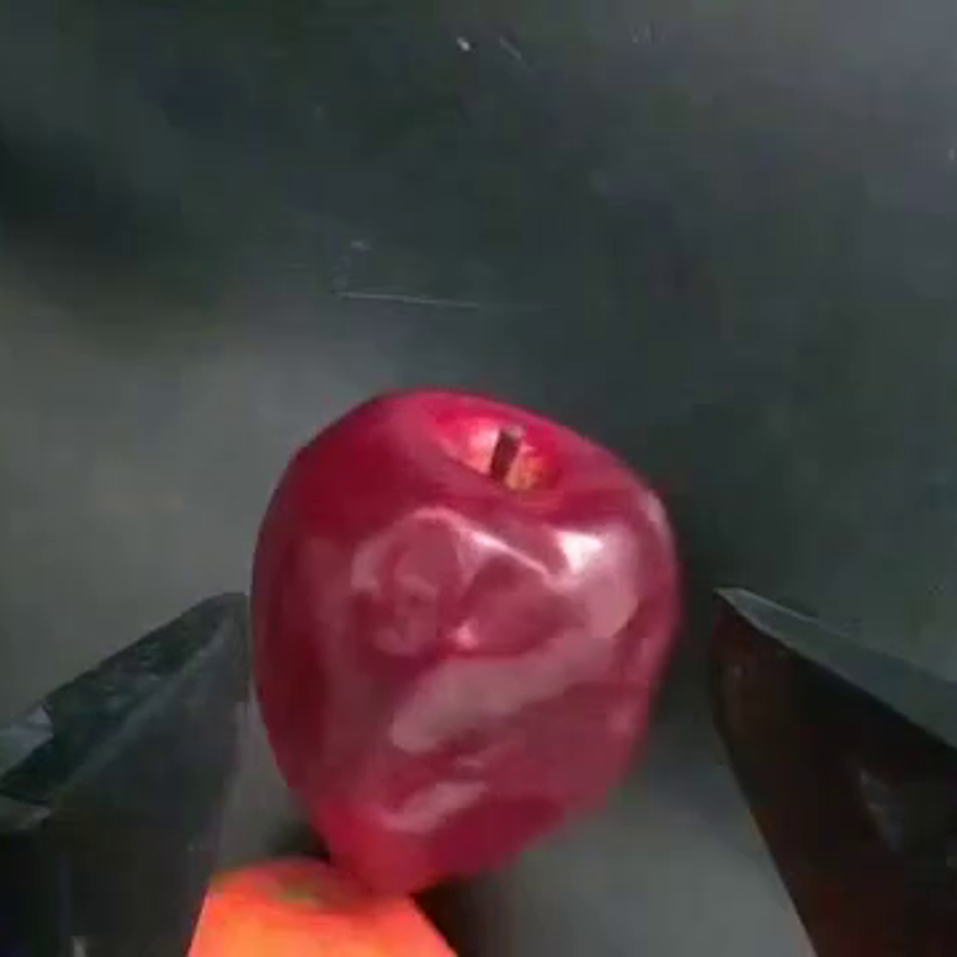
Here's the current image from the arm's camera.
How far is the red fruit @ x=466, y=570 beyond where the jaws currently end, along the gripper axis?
0.8 inches
